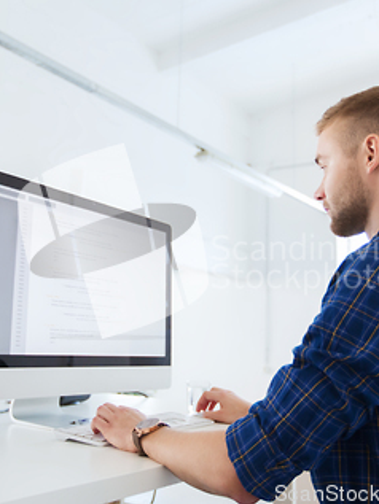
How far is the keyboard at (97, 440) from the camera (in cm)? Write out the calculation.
Edges: (66, 439), (209, 420)
True size ≈ 24.8 cm
Size in the image = √((209 - 66)² + (439 - 420)²) = 144 px
Focal length ≈ 540 px
Depth = focal length × true size / size in the image = 540 × 24.8 / 144 = 93.0 cm
